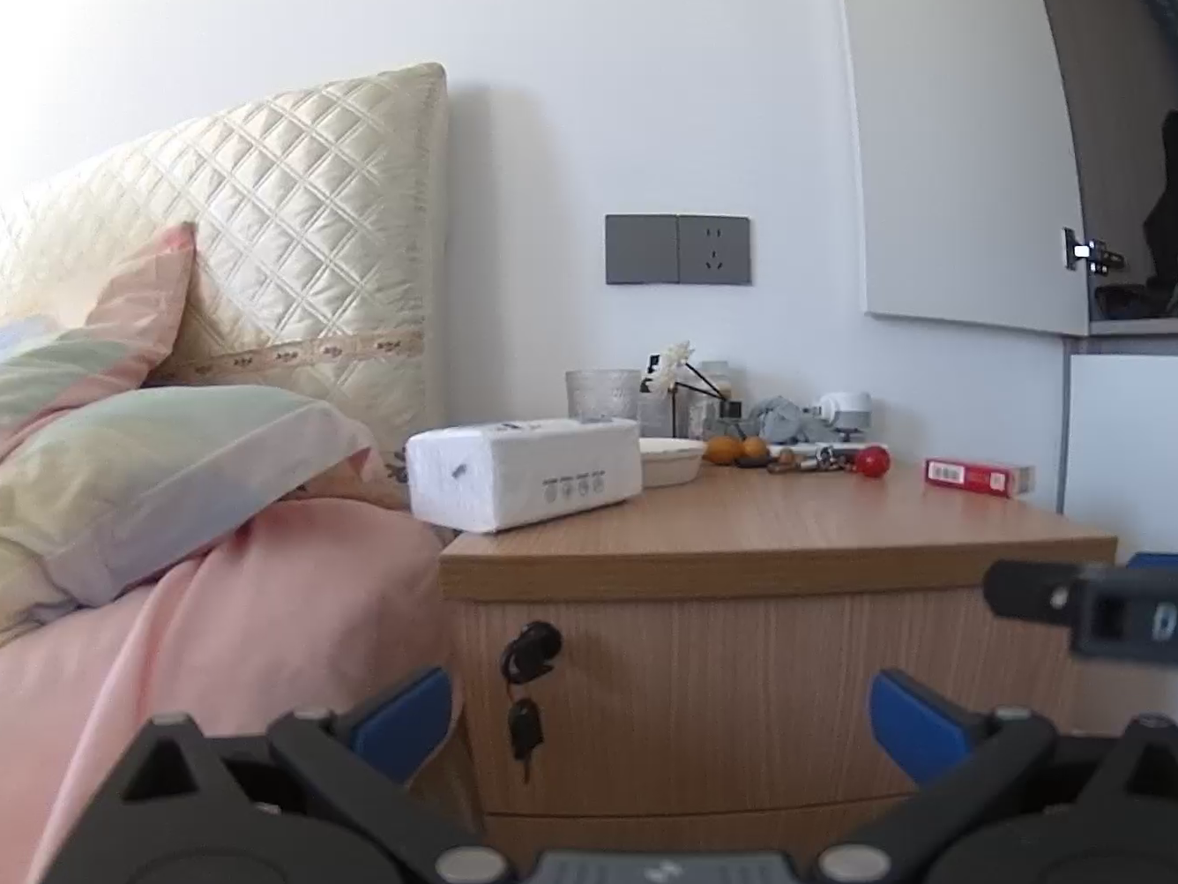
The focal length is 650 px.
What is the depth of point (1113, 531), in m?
0.711
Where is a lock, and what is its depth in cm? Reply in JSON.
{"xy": [529, 654], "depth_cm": 31.8}
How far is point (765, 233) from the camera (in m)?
0.729
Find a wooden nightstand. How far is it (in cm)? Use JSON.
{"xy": [763, 543], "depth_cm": 33.8}
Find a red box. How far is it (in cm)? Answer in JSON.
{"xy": [979, 475], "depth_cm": 48.6}
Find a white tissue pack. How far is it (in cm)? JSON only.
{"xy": [525, 473], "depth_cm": 36.8}
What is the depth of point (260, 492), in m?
0.372
